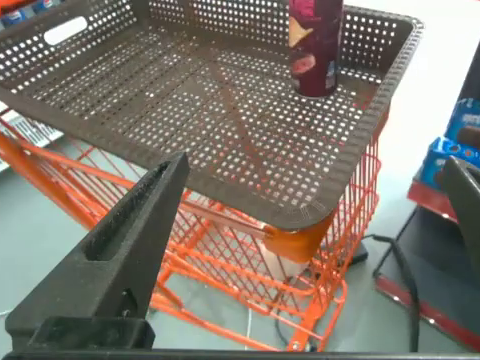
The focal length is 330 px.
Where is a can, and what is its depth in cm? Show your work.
Location: (310, 71)
Endpoints: (290, 48), (338, 48)
Size in the image = 338 - 290 = 48 px
True size ≈ 6.2 cm
Distance from the camera = focal length * true size / size in the image = 330 * 6.2 / 48 = 42.6 cm
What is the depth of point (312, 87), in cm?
46.6
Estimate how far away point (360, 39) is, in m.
0.50
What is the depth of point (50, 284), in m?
0.07
